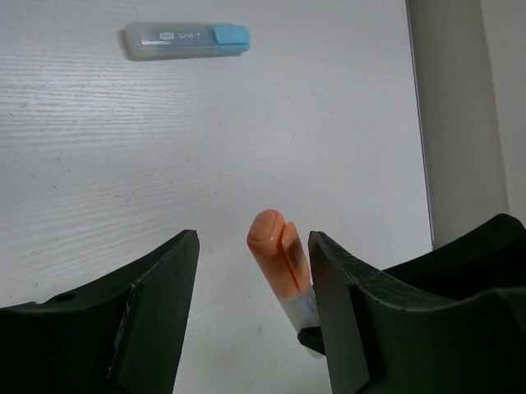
Prompt: What is the remaining forward travel for the fingers to reach the blue marker seen at (149,40)? A rough figure will do.
Response: approx. 6 in

Prompt: How far should the hand move laterally to line up with the blue marker seen at (149,40)? A rough figure will do.
Response: 3 in left

Prompt: Depth reading at the orange marker seen at (273,238)? A rough figure will do.
Response: approx. 5 in

